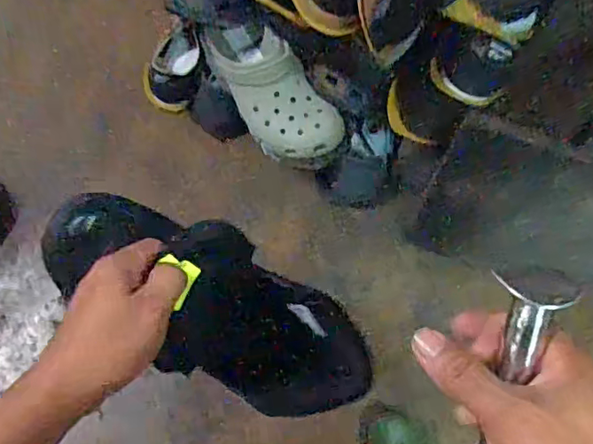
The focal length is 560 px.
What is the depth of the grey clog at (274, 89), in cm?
80.0
